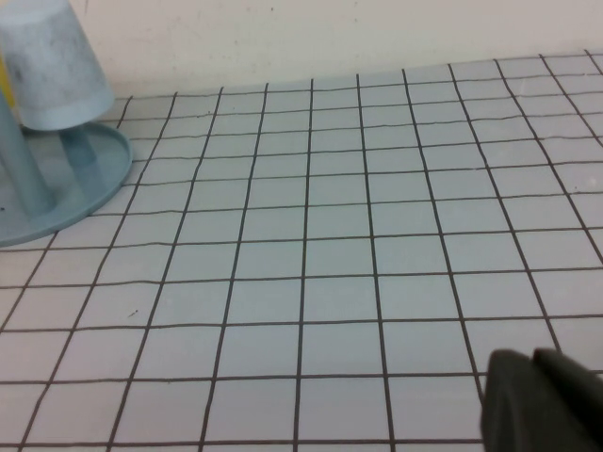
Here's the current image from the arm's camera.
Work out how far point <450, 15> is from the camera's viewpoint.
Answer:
about 52.9 centimeters
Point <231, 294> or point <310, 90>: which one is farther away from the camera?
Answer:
point <310, 90>
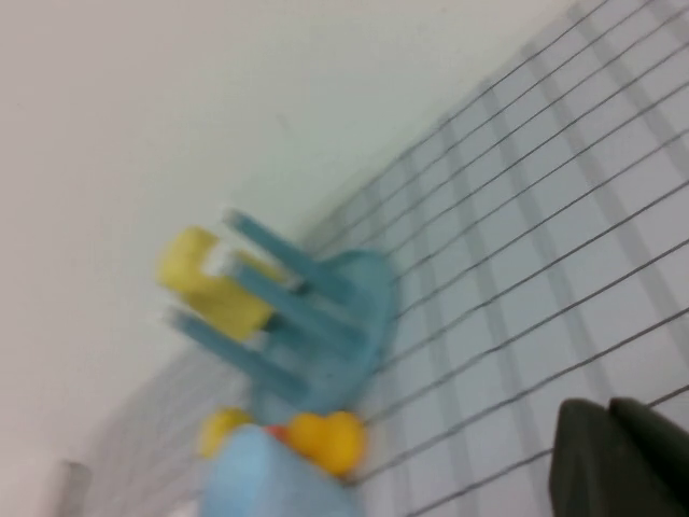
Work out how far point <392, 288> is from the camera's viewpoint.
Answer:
about 48.0 centimeters
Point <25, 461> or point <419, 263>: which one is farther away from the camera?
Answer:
point <25, 461>
